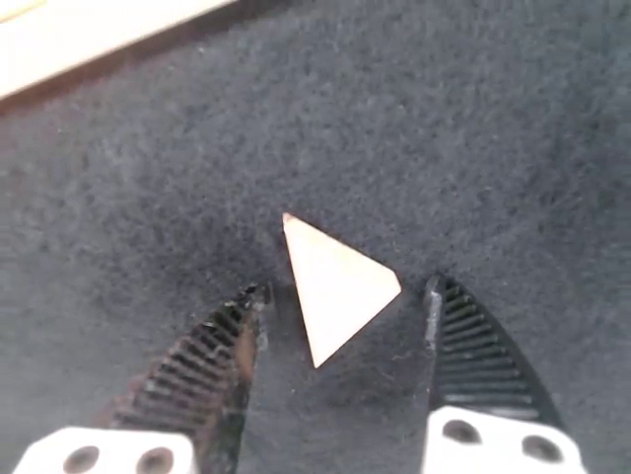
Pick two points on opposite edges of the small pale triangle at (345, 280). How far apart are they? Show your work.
Physical span ~ 2.5 cm
Edges: (297, 291), (391, 270)
Span in pixels = sqrt((391 - 297)**2 + (291 - 270)**2) = 96 px
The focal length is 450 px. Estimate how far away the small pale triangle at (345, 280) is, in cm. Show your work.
Distance from the camera = focal length * physical span / span in pixels = 450 * 2.5 / 96 = 11.7 cm
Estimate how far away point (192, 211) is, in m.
0.11
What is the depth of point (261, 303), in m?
0.11
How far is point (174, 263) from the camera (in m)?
0.12
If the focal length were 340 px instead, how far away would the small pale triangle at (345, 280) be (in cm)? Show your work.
Distance from the camera = focal length * physical span / span in pixels = 340 * 2.5 / 96 = 8.9 cm
